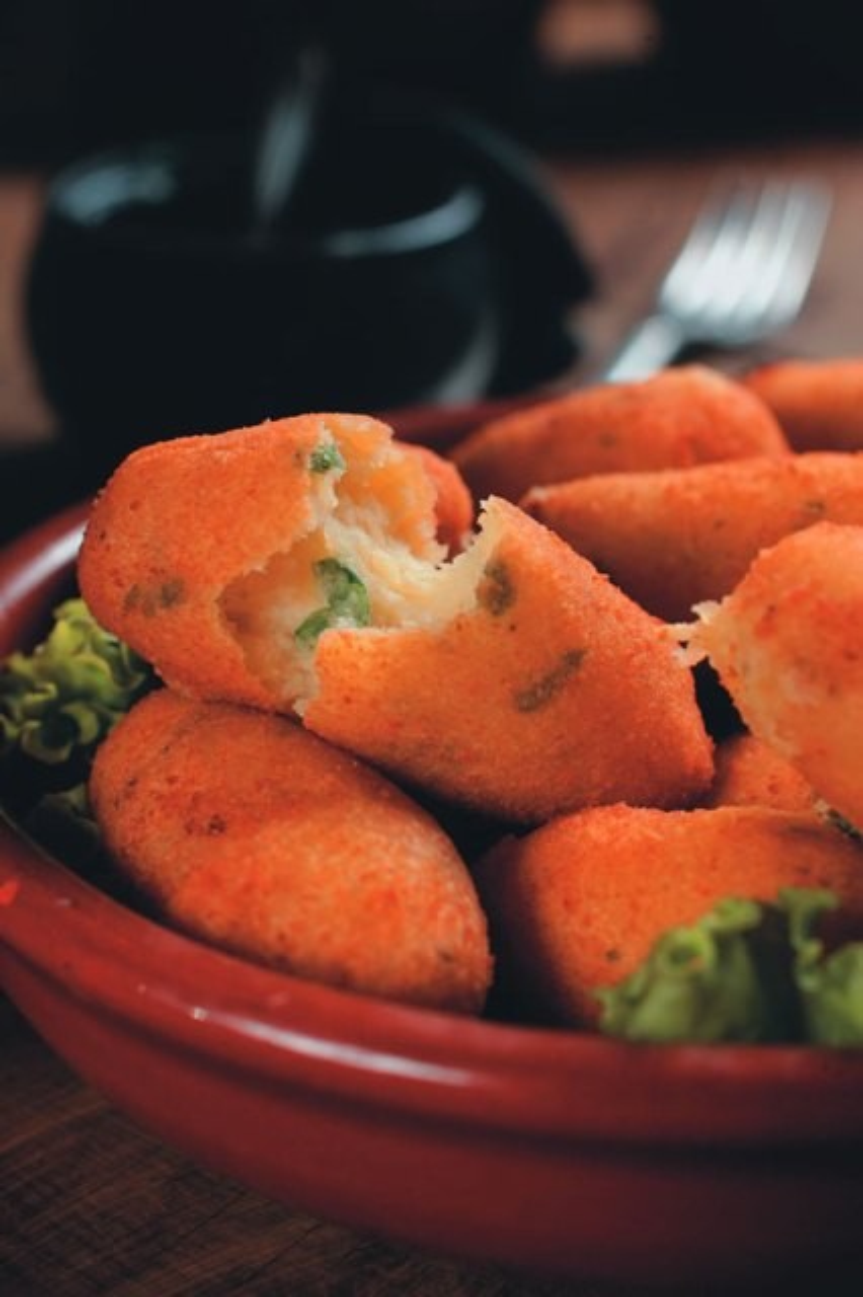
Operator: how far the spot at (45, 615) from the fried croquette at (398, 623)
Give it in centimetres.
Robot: about 7.0 cm
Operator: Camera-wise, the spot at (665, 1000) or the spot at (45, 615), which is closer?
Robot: the spot at (665, 1000)
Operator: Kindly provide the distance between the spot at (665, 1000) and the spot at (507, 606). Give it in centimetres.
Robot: about 5.5 cm
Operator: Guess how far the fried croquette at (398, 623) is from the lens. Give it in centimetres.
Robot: about 31.9 cm
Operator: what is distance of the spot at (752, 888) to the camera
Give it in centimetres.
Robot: about 29.5 cm
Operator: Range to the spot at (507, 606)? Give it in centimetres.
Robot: about 31.0 cm
